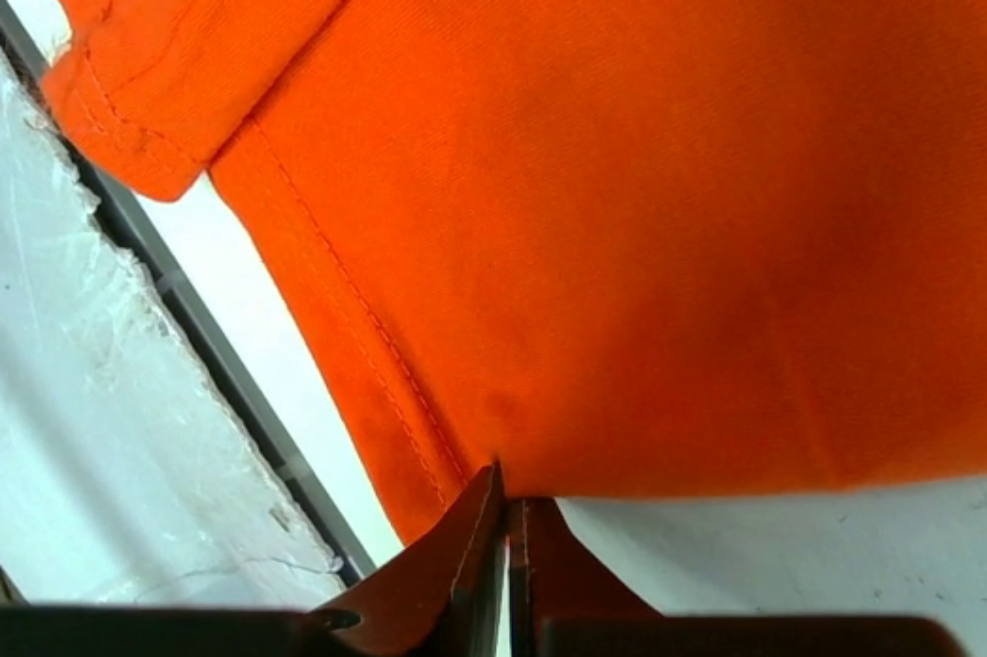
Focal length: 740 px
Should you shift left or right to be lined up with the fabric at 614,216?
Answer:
Right.
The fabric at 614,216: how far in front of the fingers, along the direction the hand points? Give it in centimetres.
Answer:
0.8 cm.
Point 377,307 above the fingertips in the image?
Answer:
Yes.
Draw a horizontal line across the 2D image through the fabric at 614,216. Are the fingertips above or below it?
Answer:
Below.
